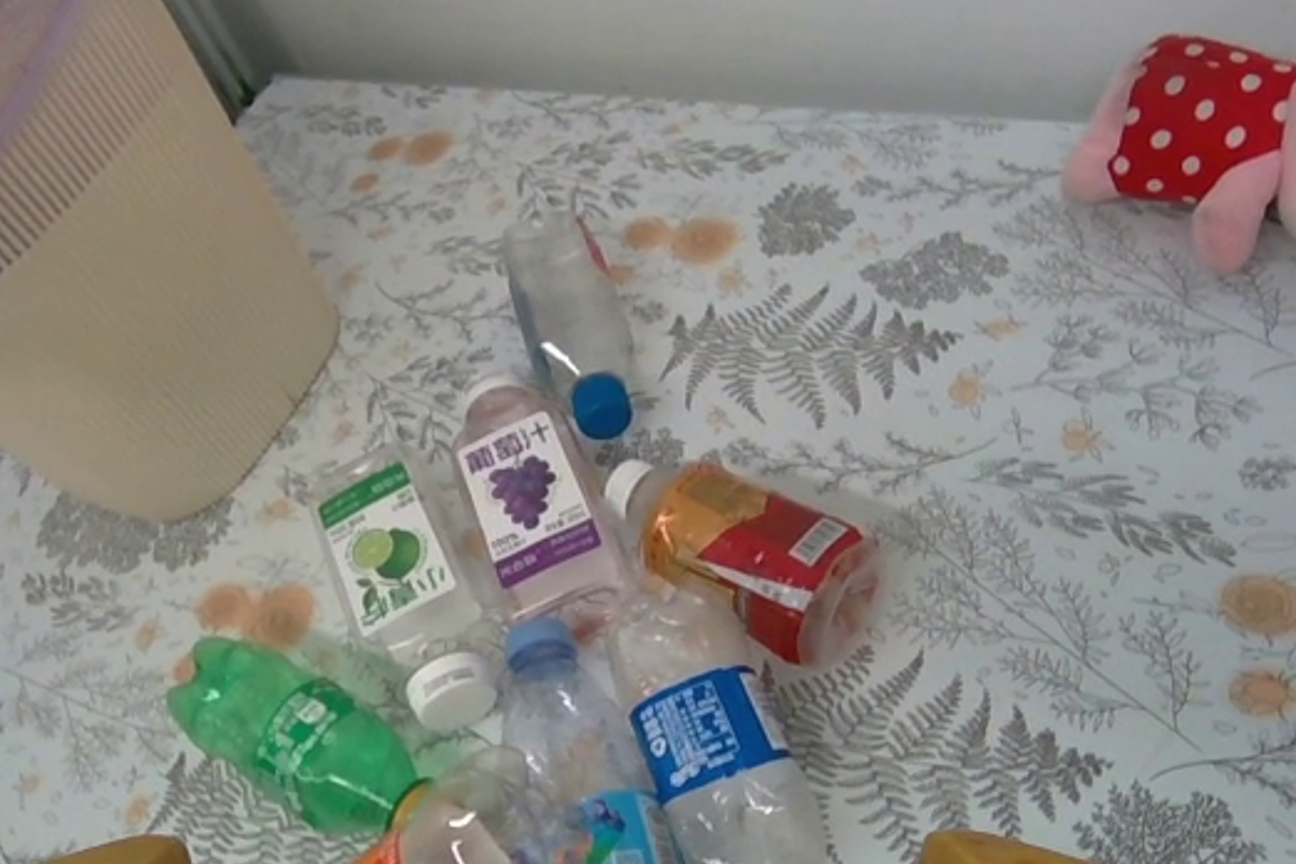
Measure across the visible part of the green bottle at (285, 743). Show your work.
True span ≈ 5.4 cm
Endpoints: (258, 783), (330, 681)
Span in the image = sqrt((330 - 258)^2 + (783 - 681)^2) = 125 px
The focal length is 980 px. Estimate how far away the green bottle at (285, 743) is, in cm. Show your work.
Distance = focal length * true span / span in the image = 980 * 5.4 / 125 = 42.3 cm
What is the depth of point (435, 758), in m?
0.471
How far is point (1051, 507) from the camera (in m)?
0.443
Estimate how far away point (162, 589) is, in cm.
58.7
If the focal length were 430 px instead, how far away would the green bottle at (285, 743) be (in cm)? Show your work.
Distance = focal length * true span / span in the image = 430 * 5.4 / 125 = 18.6 cm
